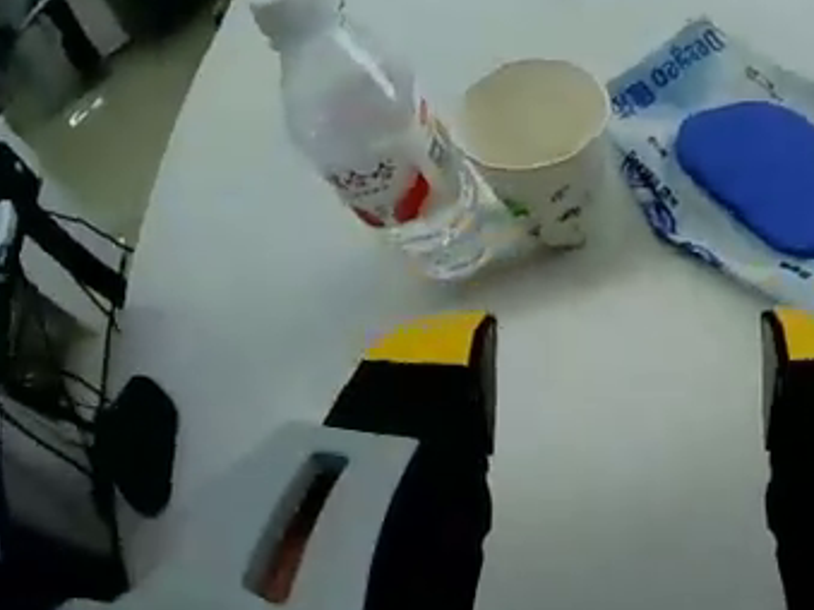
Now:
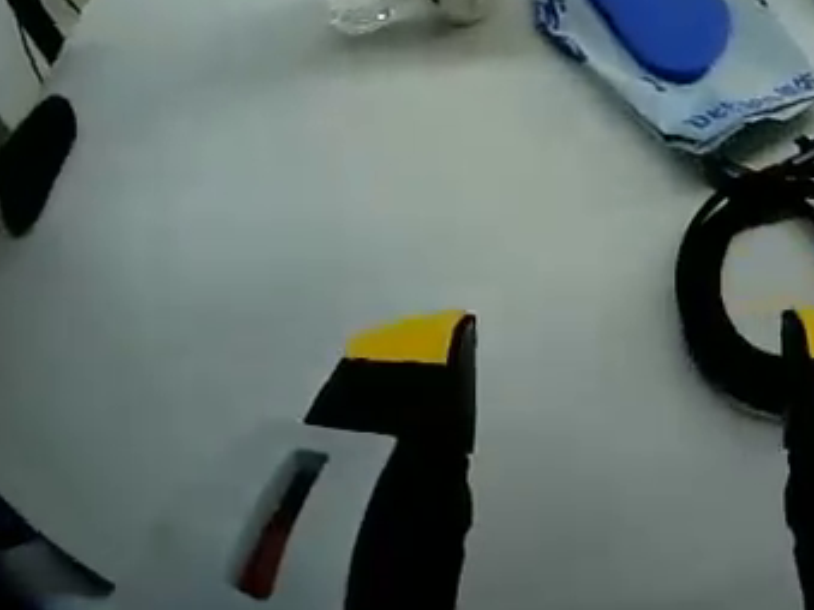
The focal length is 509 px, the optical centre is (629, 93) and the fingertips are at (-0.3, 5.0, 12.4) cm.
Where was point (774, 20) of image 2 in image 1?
out of view
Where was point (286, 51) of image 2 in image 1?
[383, 309]
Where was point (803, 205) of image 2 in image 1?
out of view
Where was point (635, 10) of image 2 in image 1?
[749, 183]
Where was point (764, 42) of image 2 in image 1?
out of view
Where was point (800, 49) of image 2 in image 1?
out of view
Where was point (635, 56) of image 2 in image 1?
[766, 241]
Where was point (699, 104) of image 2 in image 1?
out of view
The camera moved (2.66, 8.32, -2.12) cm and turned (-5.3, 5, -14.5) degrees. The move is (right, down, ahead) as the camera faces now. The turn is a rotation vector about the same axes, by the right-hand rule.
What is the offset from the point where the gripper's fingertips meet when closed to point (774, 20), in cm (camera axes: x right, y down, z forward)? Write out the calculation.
Same point in image 1: out of view, so can't triangulate
Depth by eye ~ 29.7 cm
Right of the camera ~ 8.7 cm
Down from the camera ~ -4.4 cm
Offset = (right, down, depth) - fingertips = (8.7, -4.4, 29.7) - (-0.3, 5.0, 12.4) = (9.0, -9.4, 17.3) cm
Between the fingers? no
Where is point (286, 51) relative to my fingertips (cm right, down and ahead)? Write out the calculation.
Same point in image 1: (383, 309)
Lens distortion: too large to triangulate
Depth by eye ~ 25.2 cm
Right of the camera ~ -20.4 cm
Down from the camera ~ -2.5 cm
Offset = (right, down, depth) - fingertips = (-20.4, -2.5, 25.2) - (-0.3, 5.0, 12.4) = (-20.1, -7.5, 12.8) cm
Between the fingers? no
